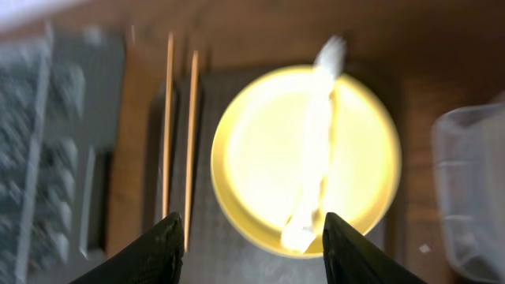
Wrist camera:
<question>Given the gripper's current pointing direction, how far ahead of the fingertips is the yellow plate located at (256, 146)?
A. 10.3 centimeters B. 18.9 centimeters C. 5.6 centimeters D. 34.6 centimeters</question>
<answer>B</answer>
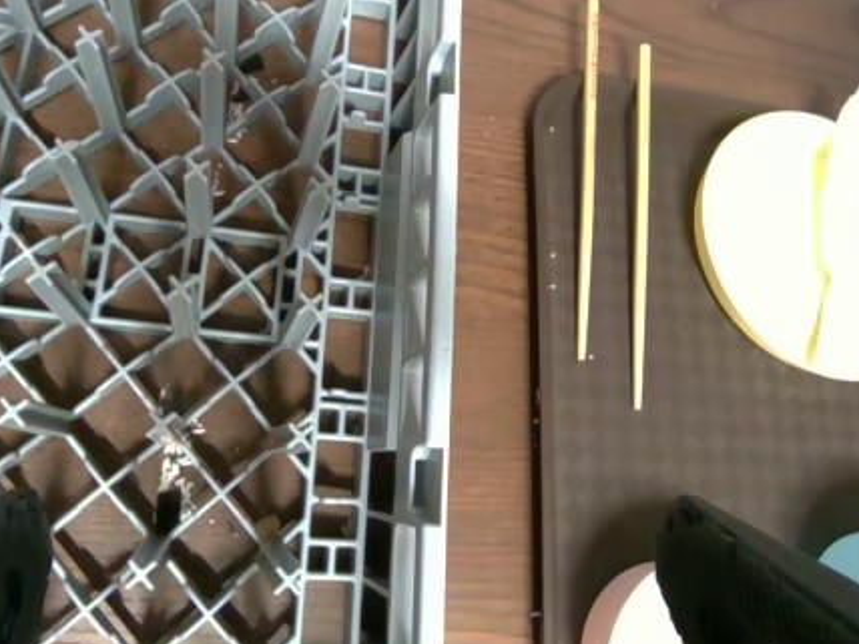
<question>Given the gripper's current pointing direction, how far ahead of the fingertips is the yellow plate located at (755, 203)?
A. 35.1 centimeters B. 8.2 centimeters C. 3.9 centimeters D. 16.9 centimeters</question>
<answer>A</answer>
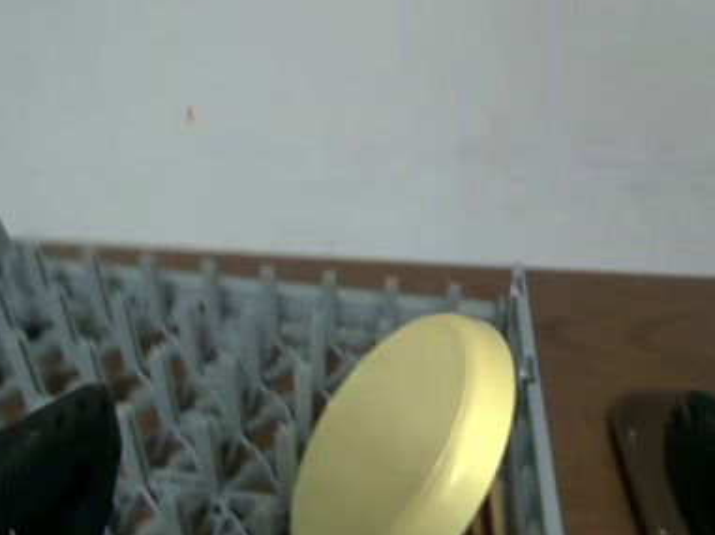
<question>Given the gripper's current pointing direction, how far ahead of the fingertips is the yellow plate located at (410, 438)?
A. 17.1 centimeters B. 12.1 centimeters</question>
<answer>A</answer>
